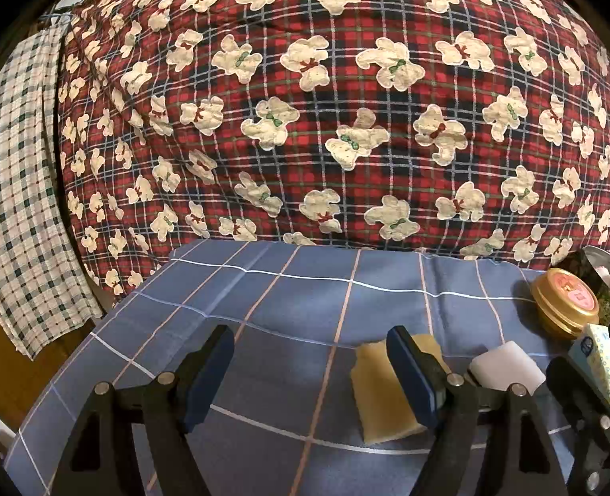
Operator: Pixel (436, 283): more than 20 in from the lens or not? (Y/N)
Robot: N
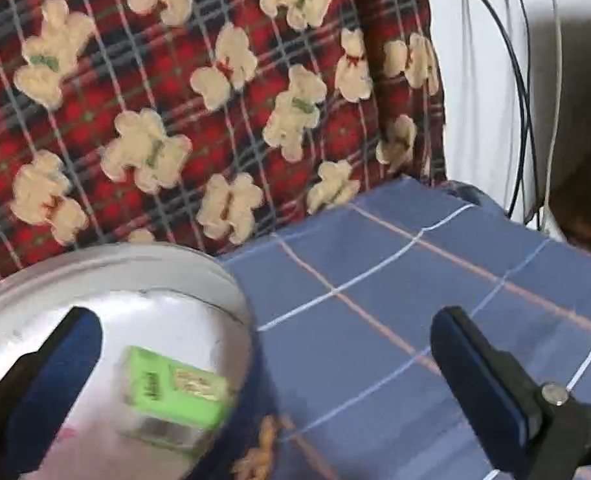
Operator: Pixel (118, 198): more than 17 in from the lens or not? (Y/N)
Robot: N
